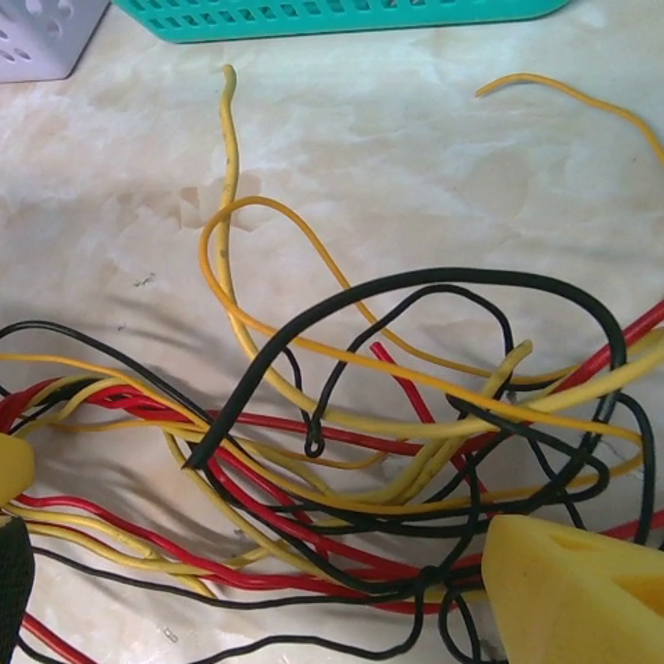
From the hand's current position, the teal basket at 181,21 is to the left.
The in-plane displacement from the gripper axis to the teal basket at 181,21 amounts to 3.3 cm left and 9.5 cm up.
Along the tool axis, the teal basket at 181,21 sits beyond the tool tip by 21.9 cm.
